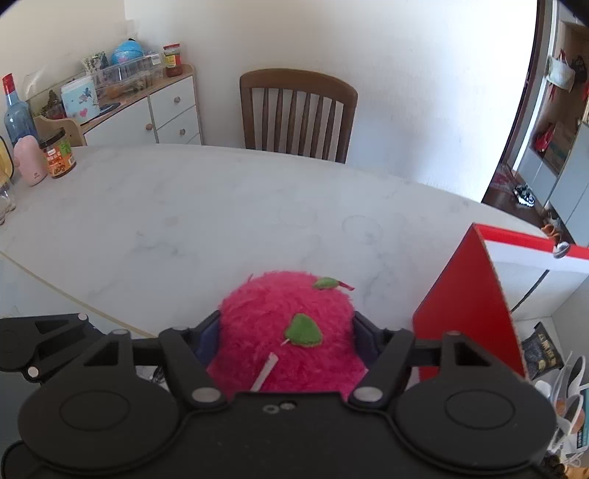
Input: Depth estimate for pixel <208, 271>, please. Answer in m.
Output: 0.244 metres
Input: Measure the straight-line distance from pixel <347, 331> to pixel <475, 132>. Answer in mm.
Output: 1101 millimetres
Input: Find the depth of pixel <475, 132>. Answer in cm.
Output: 80.8 centimetres
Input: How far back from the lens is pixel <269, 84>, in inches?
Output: 32.8 inches
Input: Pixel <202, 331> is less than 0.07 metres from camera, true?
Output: no
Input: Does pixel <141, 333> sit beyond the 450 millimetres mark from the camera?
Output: no
